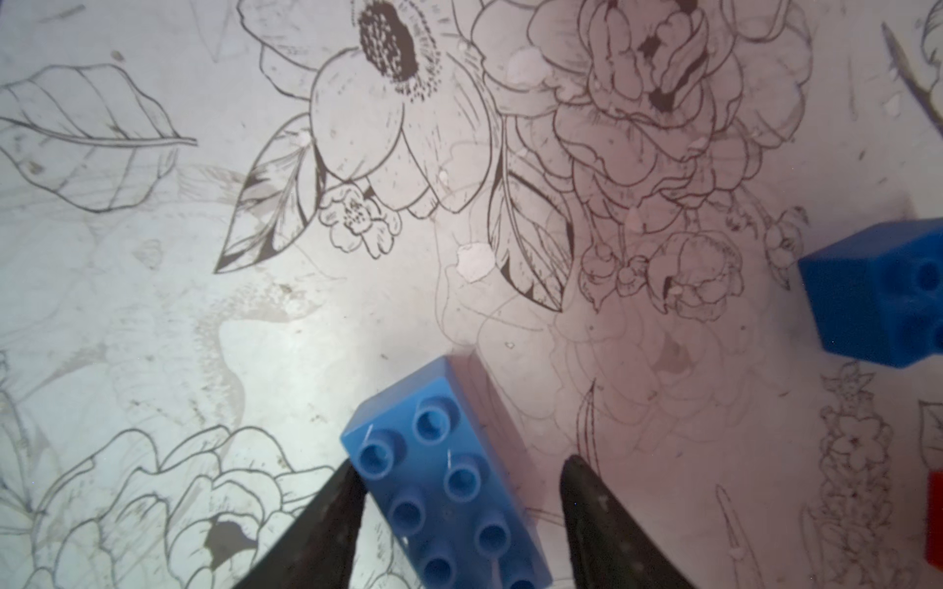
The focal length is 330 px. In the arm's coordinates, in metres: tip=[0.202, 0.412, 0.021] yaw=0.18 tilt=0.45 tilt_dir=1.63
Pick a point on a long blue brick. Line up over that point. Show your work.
Long blue brick: pixel (448, 490)
Where the gripper would land: (466, 476)
Offset right in the image ~ -0.005 m
Offset up in the image ~ 0.006 m (as if seen from straight overhead; perspective puts the point's pixel below the landing spot)
Image right, in the arm's axes = (cos(yaw), sin(yaw)) = (cos(0.18), sin(0.18)) = (0.984, 0.179)
Image up, in the arm's axes = (-sin(yaw), cos(yaw)) = (-0.179, 0.984)
Move = offset right * image right + offset up * image up = -0.005 * (0.984, 0.179) + 0.006 * (-0.179, 0.984) = (-0.006, 0.005) m
New position = tip + move = (0.202, 0.412) + (-0.006, 0.005) = (0.196, 0.417) m
Length of the move = sqrt((-0.006)**2 + 0.005**2) = 0.008 m
Already lined up (within 0.02 m)? 0.008 < 0.02, so yes
